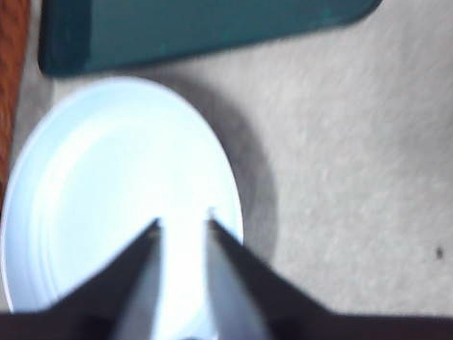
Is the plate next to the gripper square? No, the plate is round.
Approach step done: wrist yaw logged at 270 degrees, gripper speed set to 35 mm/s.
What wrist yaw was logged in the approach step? 270 degrees
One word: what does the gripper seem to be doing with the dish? Grasping
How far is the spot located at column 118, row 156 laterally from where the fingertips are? Should be 4.8 centimeters left.
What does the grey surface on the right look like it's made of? Stone or concrete
